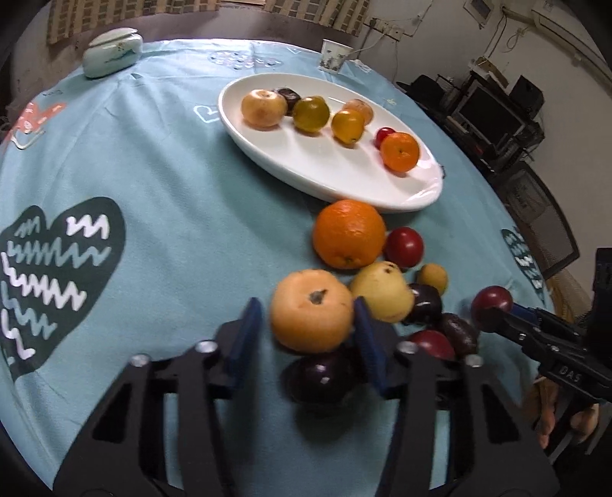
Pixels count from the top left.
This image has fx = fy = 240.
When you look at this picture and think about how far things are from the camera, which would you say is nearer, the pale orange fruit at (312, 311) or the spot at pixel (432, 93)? The pale orange fruit at (312, 311).
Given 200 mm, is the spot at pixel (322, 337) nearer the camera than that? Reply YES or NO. YES.
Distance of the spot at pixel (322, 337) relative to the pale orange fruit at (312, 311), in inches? Roughly 0.5 in.
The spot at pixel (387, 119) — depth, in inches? Roughly 11.6 in.
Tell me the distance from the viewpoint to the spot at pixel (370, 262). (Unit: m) Roughly 0.138 m.
